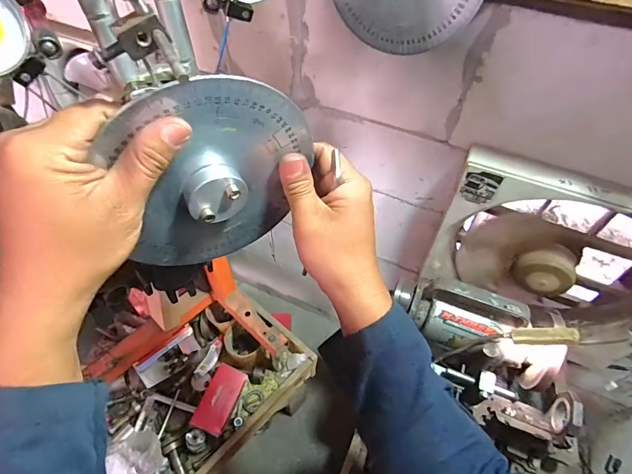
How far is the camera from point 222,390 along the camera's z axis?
781 mm

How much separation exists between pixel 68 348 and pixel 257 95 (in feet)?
0.621

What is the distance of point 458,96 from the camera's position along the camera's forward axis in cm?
53.2

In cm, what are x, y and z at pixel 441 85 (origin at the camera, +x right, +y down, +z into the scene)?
(17.8, -21.5, 53.9)

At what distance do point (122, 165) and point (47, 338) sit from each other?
0.102m

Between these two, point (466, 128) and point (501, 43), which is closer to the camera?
point (501, 43)

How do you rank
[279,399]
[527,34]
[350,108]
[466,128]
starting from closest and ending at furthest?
1. [527,34]
2. [466,128]
3. [350,108]
4. [279,399]

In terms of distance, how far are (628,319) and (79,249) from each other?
34.09 inches

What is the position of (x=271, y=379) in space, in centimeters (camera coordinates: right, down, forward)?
(-10.1, 32.4, 86.8)

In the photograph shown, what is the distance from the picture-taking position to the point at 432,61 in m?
0.524

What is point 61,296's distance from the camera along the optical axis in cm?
20.7

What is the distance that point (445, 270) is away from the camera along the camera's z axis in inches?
29.51

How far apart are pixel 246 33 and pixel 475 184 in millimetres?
438

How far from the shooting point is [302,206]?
29.1cm

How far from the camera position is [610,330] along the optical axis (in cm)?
69.5

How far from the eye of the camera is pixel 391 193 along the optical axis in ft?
2.359

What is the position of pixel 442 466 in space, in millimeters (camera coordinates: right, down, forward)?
(106, 191, 318)

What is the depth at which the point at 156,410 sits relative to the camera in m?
0.811

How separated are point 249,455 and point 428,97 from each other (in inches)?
37.88

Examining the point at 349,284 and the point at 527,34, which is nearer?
the point at 349,284

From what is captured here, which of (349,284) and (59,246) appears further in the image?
(349,284)

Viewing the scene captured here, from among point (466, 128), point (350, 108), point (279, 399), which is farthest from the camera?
point (279, 399)

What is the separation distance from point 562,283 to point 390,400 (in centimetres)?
48.7
